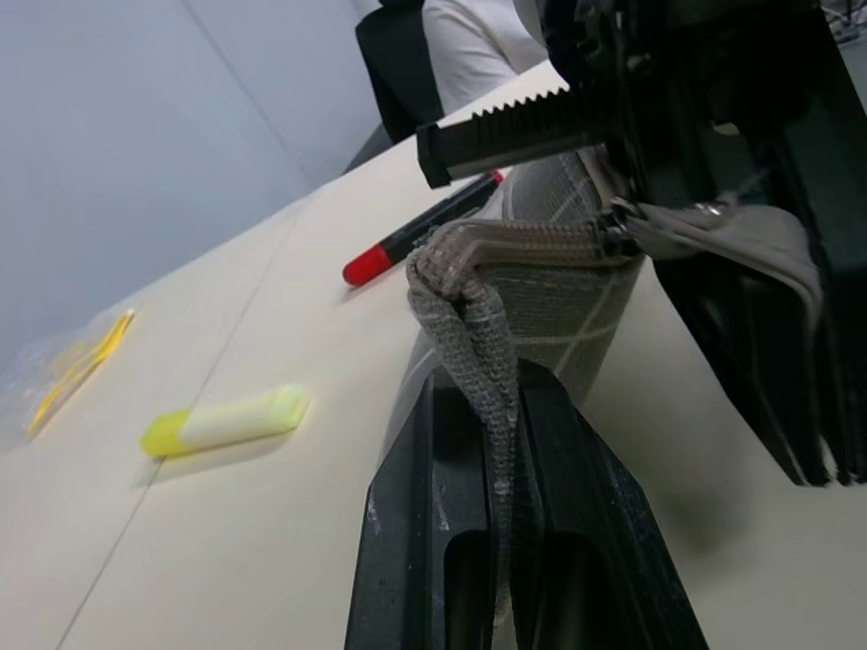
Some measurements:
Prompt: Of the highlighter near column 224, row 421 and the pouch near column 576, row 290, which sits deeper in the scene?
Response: highlighter

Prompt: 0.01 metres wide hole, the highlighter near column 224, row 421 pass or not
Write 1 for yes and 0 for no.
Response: 0

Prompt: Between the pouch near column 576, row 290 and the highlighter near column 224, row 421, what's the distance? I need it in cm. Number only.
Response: 27

